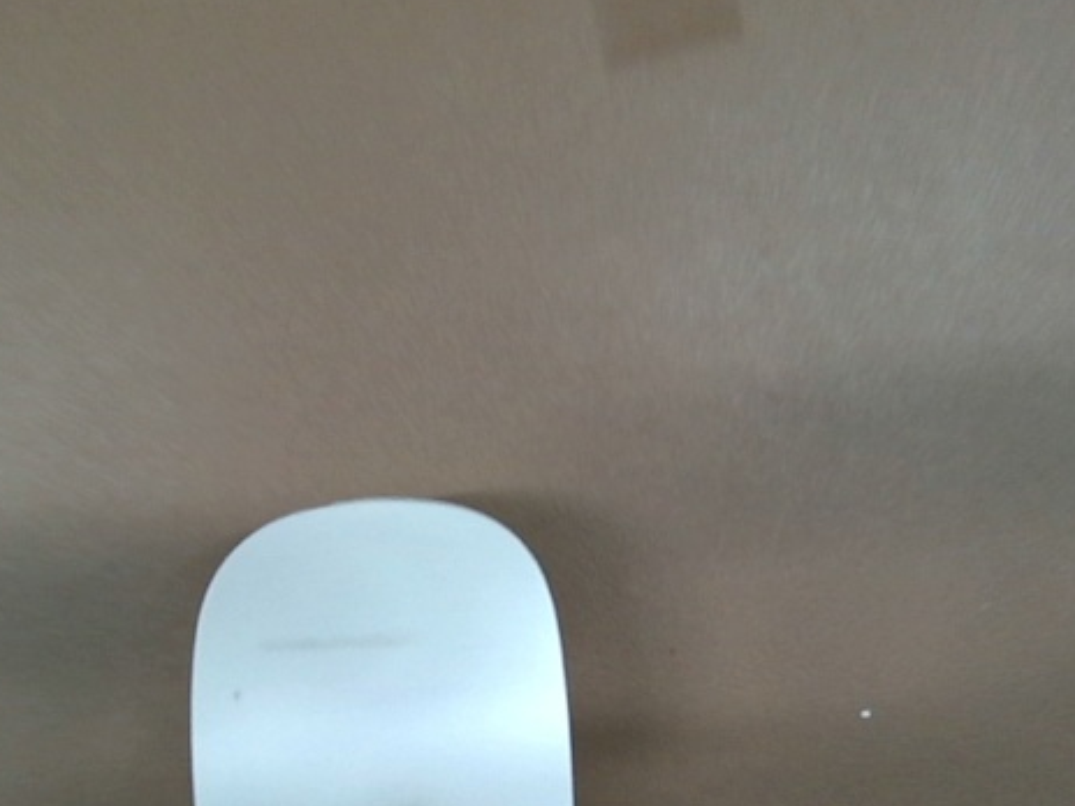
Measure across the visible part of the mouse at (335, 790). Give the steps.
True span ≈ 6.0 cm
Endpoints: (195, 790), (573, 790)
Apparent span = 573 - 195 = 378 px
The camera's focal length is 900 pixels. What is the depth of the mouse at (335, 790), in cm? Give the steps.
Depth = focal length · true span / apparent span = 900 · 6.0 / 378 = 14.3 cm
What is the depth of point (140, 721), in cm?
16.8
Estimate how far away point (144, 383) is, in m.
0.161
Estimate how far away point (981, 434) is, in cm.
15.7
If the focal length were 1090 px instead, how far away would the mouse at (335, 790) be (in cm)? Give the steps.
Depth = focal length · true span / apparent span = 1090 · 6.0 / 378 = 17.3 cm
